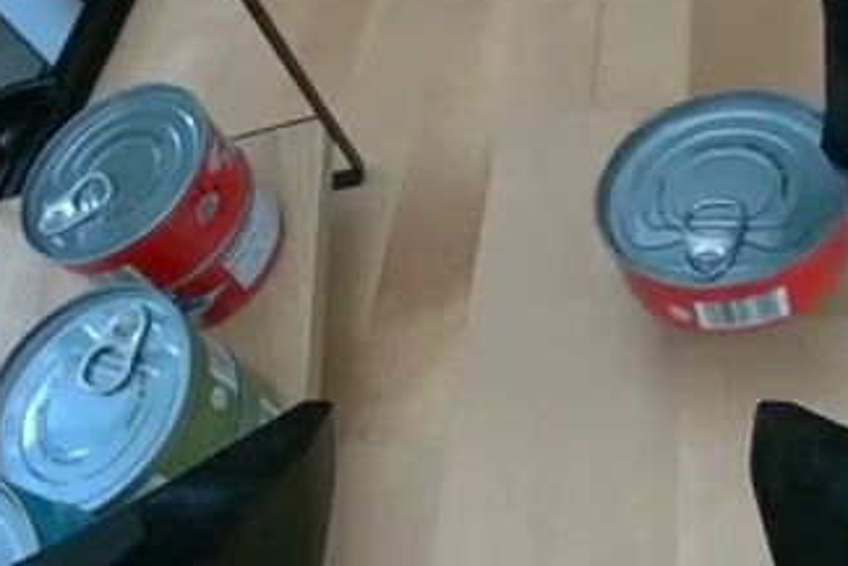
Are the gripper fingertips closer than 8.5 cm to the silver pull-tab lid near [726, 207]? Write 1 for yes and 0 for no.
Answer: 0
